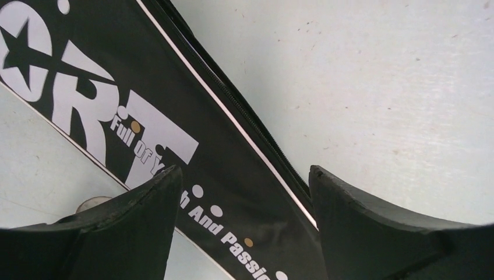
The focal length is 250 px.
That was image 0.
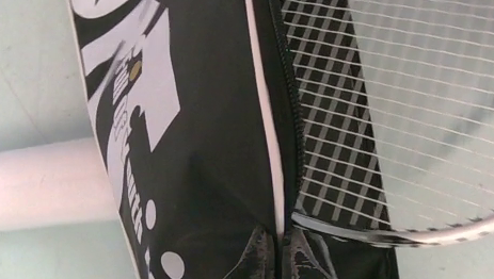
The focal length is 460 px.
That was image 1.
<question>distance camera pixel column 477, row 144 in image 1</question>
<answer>29.6cm or so.</answer>
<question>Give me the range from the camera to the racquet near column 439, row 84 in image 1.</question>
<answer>The camera is 31.5cm from the racquet near column 439, row 84 in image 1.</answer>
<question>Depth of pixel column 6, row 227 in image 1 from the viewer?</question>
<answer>I'd estimate 38.8cm.</answer>
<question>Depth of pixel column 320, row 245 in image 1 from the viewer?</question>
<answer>30.7cm from the camera.</answer>
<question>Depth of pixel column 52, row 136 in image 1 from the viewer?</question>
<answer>Depth: 43.7cm.</answer>
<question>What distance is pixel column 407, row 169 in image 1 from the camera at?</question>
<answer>30.9cm or so.</answer>
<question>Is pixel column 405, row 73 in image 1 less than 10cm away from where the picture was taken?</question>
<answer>no</answer>
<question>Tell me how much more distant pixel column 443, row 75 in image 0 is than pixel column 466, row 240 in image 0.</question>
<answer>by 14.5cm</answer>
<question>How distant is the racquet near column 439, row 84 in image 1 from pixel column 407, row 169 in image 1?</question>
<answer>approx 6.4cm</answer>
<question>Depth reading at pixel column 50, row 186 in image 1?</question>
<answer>Depth: 36.4cm.</answer>
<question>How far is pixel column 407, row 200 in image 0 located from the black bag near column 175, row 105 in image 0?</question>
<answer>About 21.3cm, straight-line.</answer>
